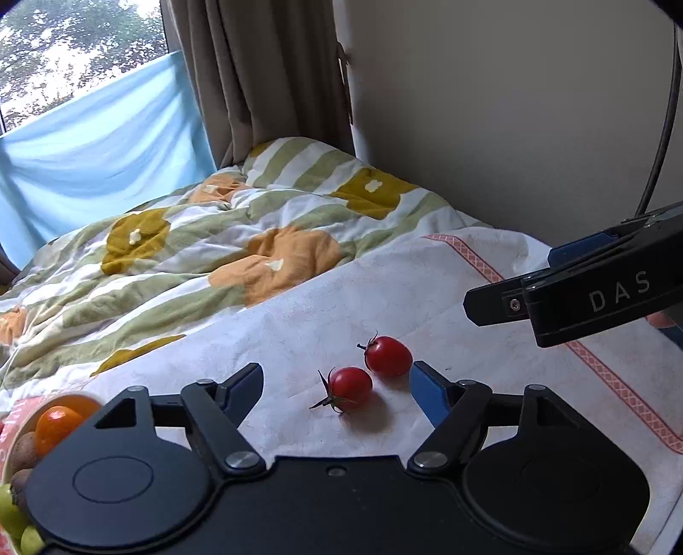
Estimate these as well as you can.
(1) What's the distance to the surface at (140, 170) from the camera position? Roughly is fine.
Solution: Approx. 44 inches
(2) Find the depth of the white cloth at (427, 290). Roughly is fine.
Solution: Approx. 12 inches
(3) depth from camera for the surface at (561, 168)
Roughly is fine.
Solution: Approx. 23 inches
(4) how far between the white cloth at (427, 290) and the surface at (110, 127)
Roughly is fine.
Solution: Approx. 56 inches
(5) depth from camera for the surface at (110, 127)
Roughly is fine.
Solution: Approx. 37 inches
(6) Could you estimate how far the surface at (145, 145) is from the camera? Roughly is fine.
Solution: Approx. 43 inches
